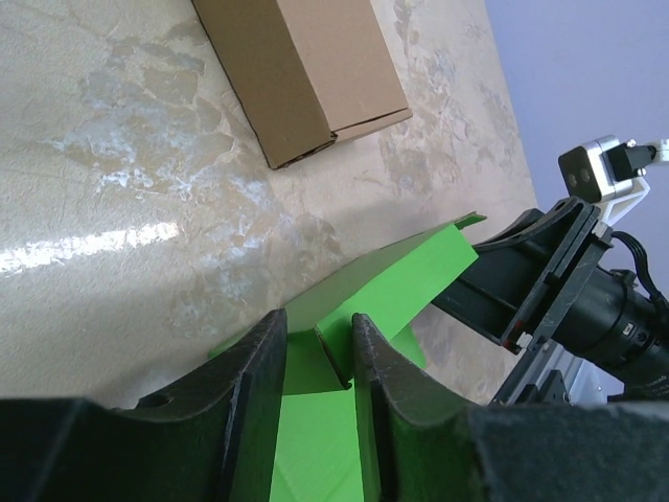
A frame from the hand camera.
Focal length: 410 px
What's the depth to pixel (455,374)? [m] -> 0.355 meters
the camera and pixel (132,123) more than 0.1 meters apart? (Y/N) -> Y
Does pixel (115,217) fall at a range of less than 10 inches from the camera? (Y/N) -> Y
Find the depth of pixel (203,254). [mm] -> 197 millimeters
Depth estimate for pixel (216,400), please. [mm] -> 73 millimeters
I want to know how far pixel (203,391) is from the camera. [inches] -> 3.1 inches
